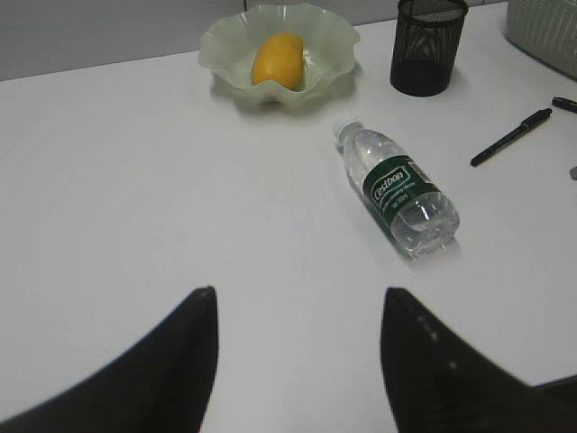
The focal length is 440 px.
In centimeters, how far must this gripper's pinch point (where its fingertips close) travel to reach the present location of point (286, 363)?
25.5

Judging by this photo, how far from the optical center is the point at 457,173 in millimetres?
485

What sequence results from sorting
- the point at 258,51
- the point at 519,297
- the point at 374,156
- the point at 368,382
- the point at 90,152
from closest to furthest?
the point at 368,382 < the point at 519,297 < the point at 374,156 < the point at 90,152 < the point at 258,51

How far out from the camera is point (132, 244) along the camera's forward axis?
17.46 inches

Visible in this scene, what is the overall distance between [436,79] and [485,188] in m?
0.174

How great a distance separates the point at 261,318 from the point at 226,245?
8.7 cm

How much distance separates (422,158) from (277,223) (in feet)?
0.608

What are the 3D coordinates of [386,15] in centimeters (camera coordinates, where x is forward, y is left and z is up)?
(71.6, -15.7, 29.8)

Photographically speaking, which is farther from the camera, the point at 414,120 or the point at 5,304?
the point at 414,120

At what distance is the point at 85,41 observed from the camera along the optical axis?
0.640 metres

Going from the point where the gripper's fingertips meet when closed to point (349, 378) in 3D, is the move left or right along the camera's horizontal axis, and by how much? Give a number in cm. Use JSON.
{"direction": "right", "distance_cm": 4.5}

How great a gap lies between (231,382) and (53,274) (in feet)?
0.681

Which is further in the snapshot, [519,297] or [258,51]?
[258,51]

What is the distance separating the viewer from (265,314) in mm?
386

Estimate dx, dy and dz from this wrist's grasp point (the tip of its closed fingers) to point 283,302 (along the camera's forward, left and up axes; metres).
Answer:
(0.271, 0.007, -0.057)

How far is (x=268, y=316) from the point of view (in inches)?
15.13

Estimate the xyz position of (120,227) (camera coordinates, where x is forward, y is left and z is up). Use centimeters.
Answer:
(45.9, 17.4, -2.7)

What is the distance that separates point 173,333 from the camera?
92 millimetres

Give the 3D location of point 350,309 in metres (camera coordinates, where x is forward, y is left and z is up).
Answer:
(0.385, -0.053, -0.094)

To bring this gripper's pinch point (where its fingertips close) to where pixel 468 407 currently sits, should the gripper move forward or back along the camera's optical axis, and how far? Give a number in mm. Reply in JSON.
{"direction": "back", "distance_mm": 53}

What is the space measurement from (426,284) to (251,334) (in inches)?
6.31

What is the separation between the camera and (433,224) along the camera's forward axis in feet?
1.289

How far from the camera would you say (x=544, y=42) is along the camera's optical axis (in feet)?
1.944

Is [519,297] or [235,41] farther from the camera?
[235,41]

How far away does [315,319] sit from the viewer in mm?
380

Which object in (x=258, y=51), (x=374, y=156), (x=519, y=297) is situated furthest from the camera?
(x=258, y=51)

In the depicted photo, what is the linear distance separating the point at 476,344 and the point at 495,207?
15.3 cm
